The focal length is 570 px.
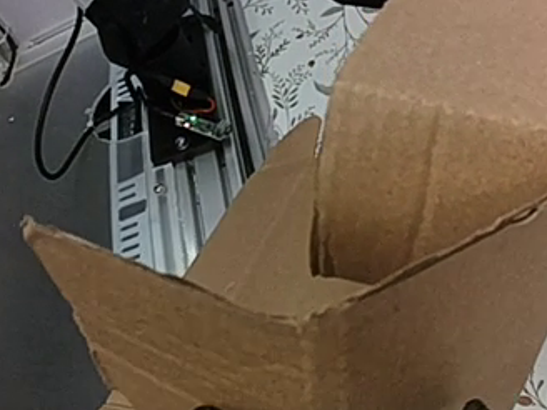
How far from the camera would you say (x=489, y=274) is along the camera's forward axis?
0.081 metres

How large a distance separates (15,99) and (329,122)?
0.673m

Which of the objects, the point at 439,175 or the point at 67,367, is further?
the point at 67,367

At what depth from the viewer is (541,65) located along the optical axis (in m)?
0.097

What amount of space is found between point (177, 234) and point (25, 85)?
352 mm

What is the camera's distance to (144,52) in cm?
47.8

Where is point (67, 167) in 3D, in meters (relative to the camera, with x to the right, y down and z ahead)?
(-0.210, -0.034, 0.554)

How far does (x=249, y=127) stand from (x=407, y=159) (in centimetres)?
42.9

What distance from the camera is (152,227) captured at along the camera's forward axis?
489mm

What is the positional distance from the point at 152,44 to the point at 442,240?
0.424 metres

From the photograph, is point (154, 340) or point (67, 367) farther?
point (67, 367)

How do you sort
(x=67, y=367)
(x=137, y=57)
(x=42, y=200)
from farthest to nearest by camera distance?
(x=42, y=200), (x=137, y=57), (x=67, y=367)

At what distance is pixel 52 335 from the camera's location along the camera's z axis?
46.6cm

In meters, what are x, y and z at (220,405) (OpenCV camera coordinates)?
(-0.009, 0.034, 0.092)

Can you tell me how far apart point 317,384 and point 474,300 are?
0.028m

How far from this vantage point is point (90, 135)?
579 mm

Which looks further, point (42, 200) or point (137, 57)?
point (42, 200)

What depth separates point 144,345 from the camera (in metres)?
0.094

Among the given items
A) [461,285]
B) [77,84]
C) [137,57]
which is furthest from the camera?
[77,84]

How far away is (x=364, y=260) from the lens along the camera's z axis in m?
0.107

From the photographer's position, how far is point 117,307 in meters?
0.090

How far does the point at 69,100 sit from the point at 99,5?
211mm

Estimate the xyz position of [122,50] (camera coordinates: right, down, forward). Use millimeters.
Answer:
(-134, -132, 475)
